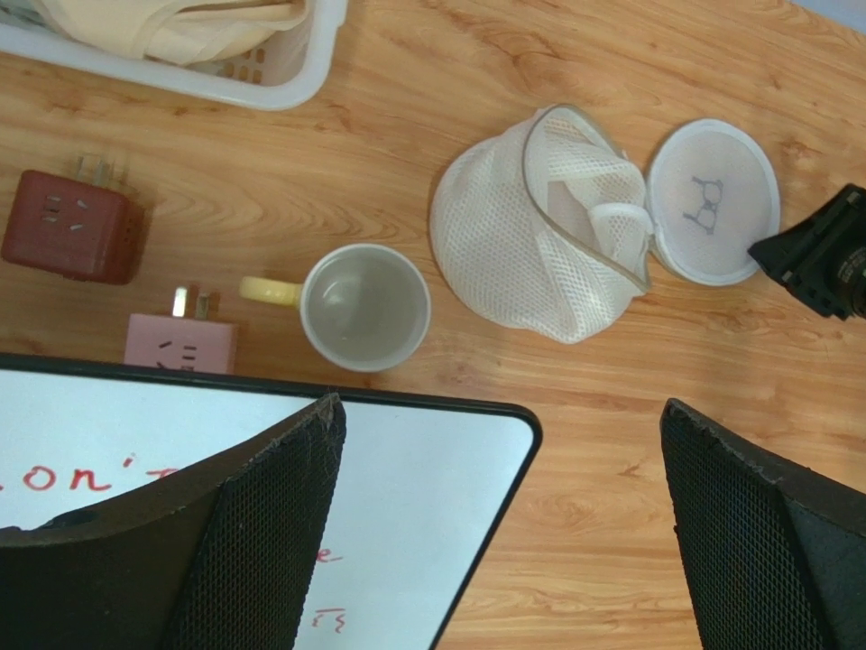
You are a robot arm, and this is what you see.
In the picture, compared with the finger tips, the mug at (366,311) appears higher.
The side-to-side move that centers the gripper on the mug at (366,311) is 10 centimeters to the left.
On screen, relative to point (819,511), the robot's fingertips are higher.
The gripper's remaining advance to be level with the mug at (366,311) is 21 centimeters.
